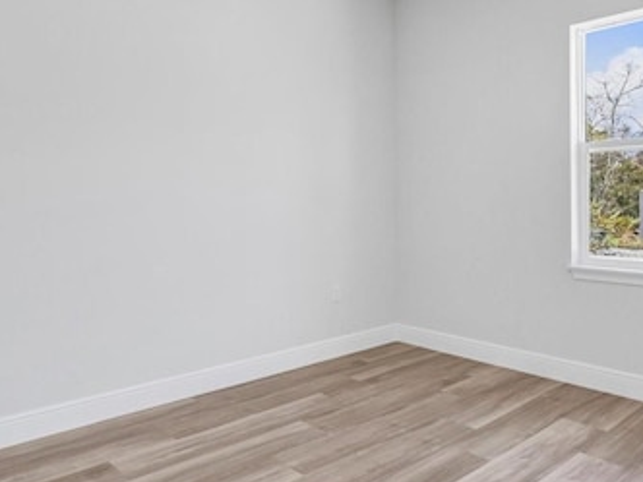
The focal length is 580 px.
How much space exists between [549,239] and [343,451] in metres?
1.84

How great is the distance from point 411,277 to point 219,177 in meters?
1.75

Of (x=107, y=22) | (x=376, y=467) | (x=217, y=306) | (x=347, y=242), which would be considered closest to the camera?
(x=376, y=467)

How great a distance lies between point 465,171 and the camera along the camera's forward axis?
399cm

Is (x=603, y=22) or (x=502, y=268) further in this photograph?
(x=502, y=268)

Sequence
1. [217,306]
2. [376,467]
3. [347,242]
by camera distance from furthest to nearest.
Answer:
1. [347,242]
2. [217,306]
3. [376,467]

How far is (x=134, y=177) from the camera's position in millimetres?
3106

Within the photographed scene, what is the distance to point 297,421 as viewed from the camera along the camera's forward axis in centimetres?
301

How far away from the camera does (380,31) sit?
436 centimetres

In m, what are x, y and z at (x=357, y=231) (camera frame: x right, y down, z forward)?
(0.27, -0.08, 4.29)

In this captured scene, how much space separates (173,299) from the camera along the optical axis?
10.8 ft

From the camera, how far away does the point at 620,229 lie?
332 cm

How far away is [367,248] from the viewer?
4359mm

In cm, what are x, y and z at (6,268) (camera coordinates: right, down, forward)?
(-143, 12, 272)

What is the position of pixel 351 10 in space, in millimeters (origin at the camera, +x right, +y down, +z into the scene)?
(224, -1687, 4156)

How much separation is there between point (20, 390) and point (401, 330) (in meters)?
2.66

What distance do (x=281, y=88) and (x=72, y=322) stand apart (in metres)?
1.89

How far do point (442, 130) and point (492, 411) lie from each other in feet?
6.50

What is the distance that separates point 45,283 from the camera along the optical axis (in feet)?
9.30

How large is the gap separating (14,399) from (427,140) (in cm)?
302

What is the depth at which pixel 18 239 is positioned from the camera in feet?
9.01

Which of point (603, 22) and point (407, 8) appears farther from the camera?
point (407, 8)

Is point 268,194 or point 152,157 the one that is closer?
point 152,157
